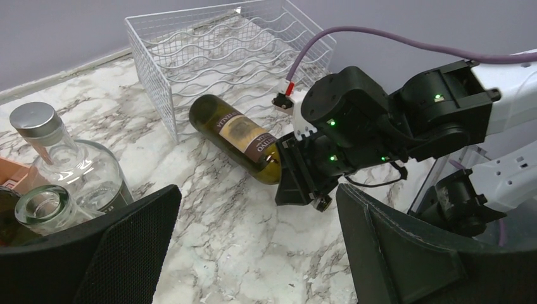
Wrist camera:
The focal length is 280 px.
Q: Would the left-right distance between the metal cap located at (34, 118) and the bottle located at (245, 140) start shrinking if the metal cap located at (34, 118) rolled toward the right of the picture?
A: yes
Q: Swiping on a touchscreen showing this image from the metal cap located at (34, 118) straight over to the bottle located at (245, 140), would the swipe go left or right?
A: right
